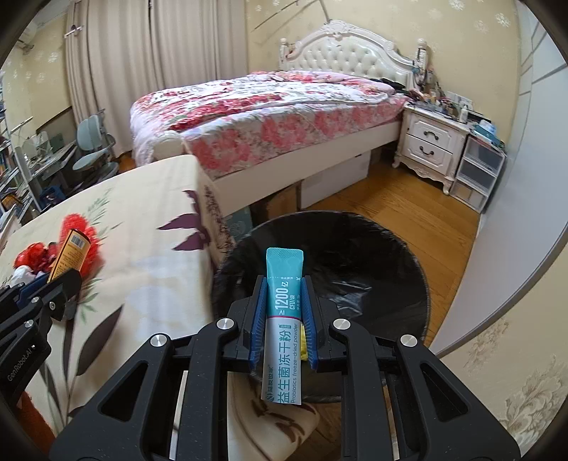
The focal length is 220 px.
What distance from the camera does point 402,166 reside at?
165.2 cm

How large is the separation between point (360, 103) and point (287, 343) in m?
1.25

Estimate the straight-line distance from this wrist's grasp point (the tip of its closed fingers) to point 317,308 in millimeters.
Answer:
41

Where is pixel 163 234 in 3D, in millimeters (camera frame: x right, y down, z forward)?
(-139, 6, 222)

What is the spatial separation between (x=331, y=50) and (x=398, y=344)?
2.61 meters

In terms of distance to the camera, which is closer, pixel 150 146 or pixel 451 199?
pixel 150 146

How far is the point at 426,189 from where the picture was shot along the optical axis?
4.616 ft

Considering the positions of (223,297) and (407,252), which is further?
(407,252)

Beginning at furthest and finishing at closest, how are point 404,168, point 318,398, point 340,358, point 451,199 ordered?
point 404,168 → point 451,199 → point 318,398 → point 340,358

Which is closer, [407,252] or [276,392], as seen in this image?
[276,392]

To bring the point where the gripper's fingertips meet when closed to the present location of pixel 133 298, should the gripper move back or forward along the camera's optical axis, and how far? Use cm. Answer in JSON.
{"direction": "forward", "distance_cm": 3.2}

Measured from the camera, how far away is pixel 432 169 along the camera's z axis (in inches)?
53.62

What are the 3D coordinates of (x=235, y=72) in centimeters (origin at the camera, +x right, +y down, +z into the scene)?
(-71.8, -225.8, 252.1)

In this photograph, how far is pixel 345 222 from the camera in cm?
34.0

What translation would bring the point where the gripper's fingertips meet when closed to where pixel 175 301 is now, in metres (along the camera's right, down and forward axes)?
(-0.096, 0.026, 0.036)

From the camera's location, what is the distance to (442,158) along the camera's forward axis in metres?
1.24

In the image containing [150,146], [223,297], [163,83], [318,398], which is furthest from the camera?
[163,83]

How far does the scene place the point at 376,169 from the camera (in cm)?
160.2

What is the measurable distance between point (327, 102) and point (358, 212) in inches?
25.17

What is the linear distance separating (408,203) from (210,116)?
126.7 centimetres

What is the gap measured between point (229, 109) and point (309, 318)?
0.77 meters

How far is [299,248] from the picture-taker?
0.36 meters

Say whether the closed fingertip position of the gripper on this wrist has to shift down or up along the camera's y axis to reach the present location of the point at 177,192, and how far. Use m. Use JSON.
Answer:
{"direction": "up", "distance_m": 0.089}

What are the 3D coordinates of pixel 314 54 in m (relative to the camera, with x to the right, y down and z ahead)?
(0.341, -1.994, 1.904)

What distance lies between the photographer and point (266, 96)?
802mm

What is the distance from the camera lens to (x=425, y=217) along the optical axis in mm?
1176

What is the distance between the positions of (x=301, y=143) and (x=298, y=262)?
0.86m
